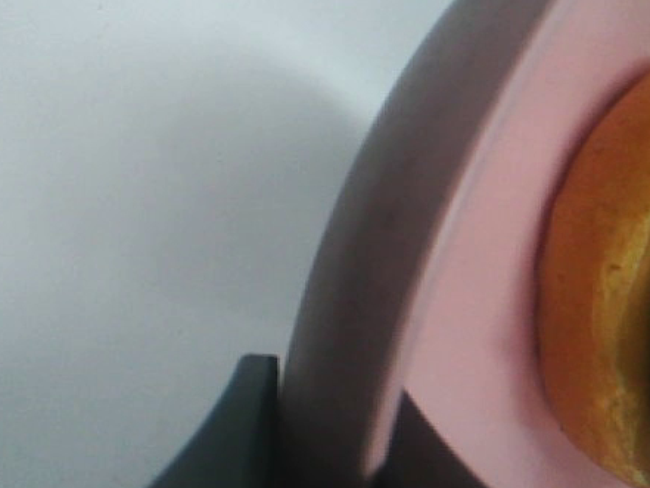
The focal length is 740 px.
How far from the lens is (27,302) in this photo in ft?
0.79

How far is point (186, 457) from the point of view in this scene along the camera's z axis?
8.4cm

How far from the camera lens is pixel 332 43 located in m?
0.30

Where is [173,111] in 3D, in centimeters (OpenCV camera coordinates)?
(-5.4, -4.7, 25.9)

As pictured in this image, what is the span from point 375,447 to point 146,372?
0.21 meters

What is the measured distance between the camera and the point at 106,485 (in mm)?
280

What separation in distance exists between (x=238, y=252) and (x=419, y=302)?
8.75 inches

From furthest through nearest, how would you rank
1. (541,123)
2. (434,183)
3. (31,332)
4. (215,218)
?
(215,218) → (31,332) → (541,123) → (434,183)

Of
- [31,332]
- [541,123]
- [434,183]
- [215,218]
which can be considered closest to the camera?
[434,183]

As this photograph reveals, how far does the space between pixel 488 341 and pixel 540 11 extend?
0.257 ft

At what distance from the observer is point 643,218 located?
0.447 feet

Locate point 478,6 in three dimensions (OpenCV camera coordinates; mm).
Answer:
(19, -30, 93)

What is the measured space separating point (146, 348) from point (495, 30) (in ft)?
0.72

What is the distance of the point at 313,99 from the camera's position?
30.2 centimetres

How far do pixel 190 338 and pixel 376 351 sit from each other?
8.65 inches

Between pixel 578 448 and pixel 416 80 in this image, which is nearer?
pixel 416 80

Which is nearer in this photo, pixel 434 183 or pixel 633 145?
pixel 434 183

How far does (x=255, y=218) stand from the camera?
0.30 meters

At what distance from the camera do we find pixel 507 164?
0.461 ft

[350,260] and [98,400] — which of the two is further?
[98,400]

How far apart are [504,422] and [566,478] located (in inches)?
1.12

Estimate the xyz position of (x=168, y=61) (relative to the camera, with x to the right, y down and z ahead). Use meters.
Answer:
(-0.054, -0.064, 0.253)

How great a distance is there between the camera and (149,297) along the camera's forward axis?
27.2cm
